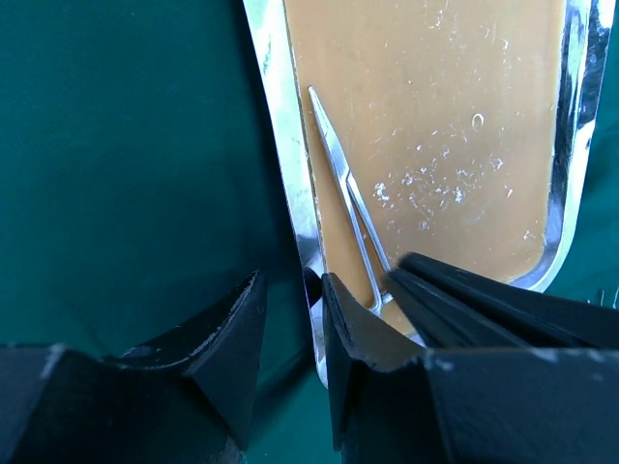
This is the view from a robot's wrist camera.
Is distance camera to the surface at column 34, row 330 smaller than 2 inches?

no

Give the range difference of the surface at column 302, row 422 relative to the surface at column 517, row 361. Report lengths in inches. Answer in a sentence.

Along the optical axis, the surface at column 302, row 422 is offset behind the surface at column 517, row 361 by 6.1 inches.

Work out how far the surface at column 162, row 74 is from the camera's viewpoint. Report lengths in inches. Answer in a sentence.

The camera sees the surface at column 162, row 74 at a depth of 4.6 inches.

